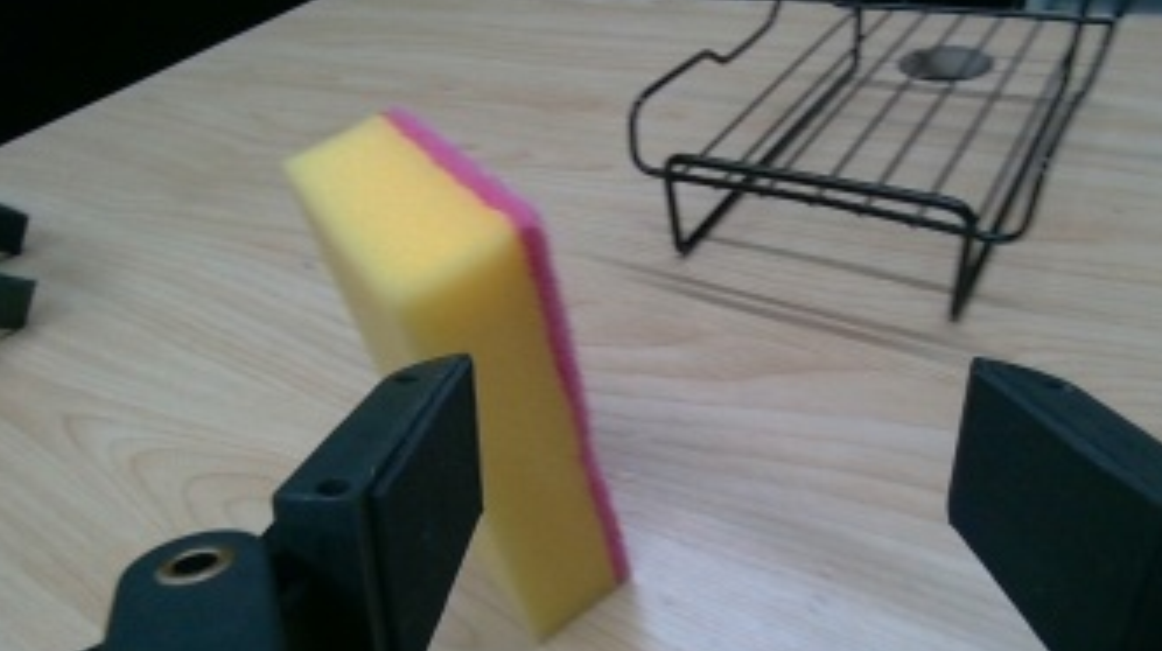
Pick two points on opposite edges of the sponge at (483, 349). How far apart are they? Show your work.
Actual size ≈ 12.4 cm
Edges: (373, 116), (601, 597)
Size in pixels = √((601 − 373)² + (597 − 116)²) = 532 px
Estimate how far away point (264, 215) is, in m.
0.38
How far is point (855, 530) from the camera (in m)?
0.20
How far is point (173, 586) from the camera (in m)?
0.06
